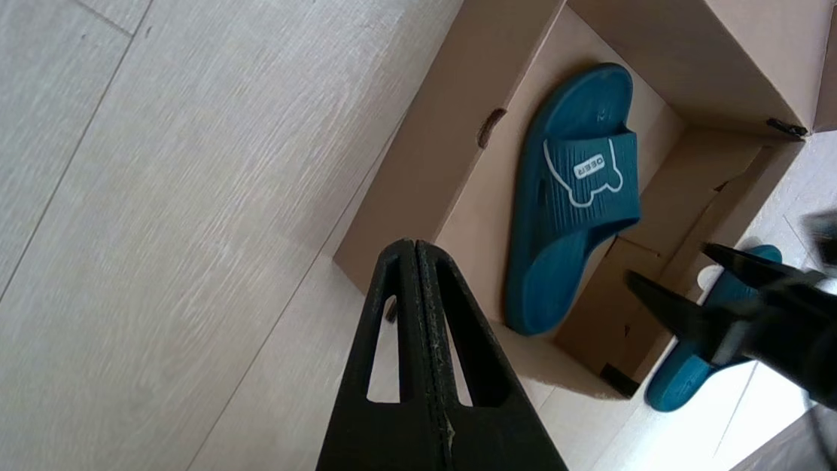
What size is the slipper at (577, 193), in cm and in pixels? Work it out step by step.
Real span ≈ 24.6 cm
Edges: (567, 311), (589, 70)
Span in the image = √((589 - 567)² + (311 - 70)²) = 242 px
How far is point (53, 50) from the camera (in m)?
0.294
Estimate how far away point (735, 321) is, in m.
0.377
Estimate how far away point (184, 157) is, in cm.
34.6
